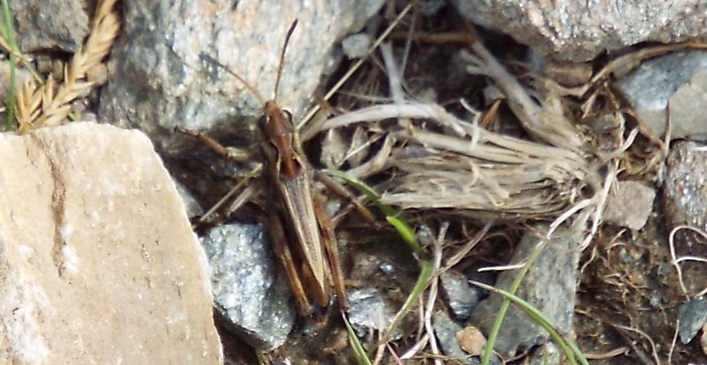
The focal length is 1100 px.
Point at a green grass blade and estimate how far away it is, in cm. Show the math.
Pixel: (507, 304)
Endpoints: (481, 364), (543, 240)
Size in pixels = √((543 - 481)² + (364 - 240)²) = 139 px
Physical size ≈ 1.0 cm
Distance from the camera = focal length × physical size / size in pixels = 1100 × 1.0 / 139 = 7.9 cm
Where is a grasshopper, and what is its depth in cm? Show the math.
Pixel: (294, 203)
Endpoints: (290, 27), (324, 306)
Size in pixels = √((324 - 290)² + (306 - 27)²) = 281 px
Physical size ≈ 2.3 cm
Distance from the camera = focal length × physical size / size in pixels = 1100 × 2.3 / 281 = 9.0 cm
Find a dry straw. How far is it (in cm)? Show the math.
Pixel: (483, 156)
Endpoints: (307, 130), (612, 179)
Size in pixels = √((612 - 307)² + (179 - 130)²) = 309 px
Physical size ≈ 2.5 cm
Distance from the camera = focal length × physical size / size in pixels = 1100 × 2.5 / 309 = 8.9 cm
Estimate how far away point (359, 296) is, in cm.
9.2
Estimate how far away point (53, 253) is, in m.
0.07
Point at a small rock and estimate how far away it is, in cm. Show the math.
Pixel: (534, 291)
Endpoints: (499, 353), (571, 233)
Size in pixels = √((571 - 499)² + (353 - 233)²) = 140 px
Physical size ≈ 1.1 cm
Distance from the camera = focal length × physical size / size in pixels = 1100 × 1.1 / 140 = 8.6 cm
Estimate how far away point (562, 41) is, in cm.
8.3
